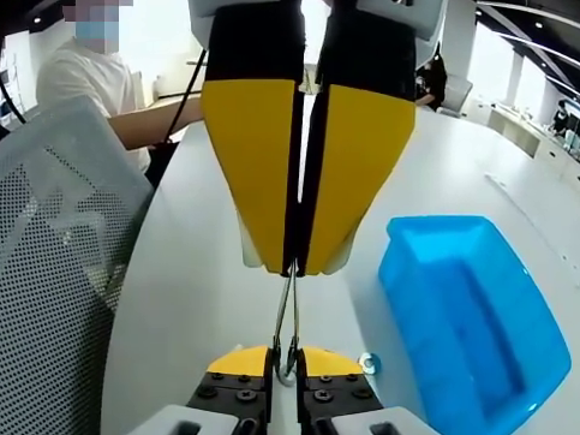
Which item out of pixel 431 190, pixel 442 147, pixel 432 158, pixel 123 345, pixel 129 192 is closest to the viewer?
pixel 123 345

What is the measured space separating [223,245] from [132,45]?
181.02 inches

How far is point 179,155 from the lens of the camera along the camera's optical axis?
361 mm

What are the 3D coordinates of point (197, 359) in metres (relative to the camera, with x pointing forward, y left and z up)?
(0.138, 0.060, -0.091)

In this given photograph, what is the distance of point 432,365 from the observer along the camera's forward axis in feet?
0.381

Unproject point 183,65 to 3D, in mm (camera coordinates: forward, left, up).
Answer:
(3323, 1707, 2496)

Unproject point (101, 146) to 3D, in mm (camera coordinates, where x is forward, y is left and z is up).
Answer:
(214, 205, 82)

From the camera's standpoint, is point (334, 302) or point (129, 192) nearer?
point (334, 302)

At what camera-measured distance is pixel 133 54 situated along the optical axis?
2.927 metres

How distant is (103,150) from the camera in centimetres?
21.8

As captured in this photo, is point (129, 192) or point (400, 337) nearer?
point (400, 337)

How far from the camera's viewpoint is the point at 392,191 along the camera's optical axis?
1.003 feet

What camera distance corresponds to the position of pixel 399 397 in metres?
0.121

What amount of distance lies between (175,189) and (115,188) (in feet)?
0.250

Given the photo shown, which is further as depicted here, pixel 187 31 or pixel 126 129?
pixel 187 31

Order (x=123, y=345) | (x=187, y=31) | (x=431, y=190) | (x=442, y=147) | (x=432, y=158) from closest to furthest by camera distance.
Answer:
(x=123, y=345) → (x=431, y=190) → (x=432, y=158) → (x=442, y=147) → (x=187, y=31)

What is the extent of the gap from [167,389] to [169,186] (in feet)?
0.780

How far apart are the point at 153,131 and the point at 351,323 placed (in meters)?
0.505

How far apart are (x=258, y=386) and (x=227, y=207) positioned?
0.213 metres

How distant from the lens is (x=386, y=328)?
0.534 ft

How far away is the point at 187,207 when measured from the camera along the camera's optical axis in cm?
26.1

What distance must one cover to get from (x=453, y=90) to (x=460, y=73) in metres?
2.302

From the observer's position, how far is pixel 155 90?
3534mm
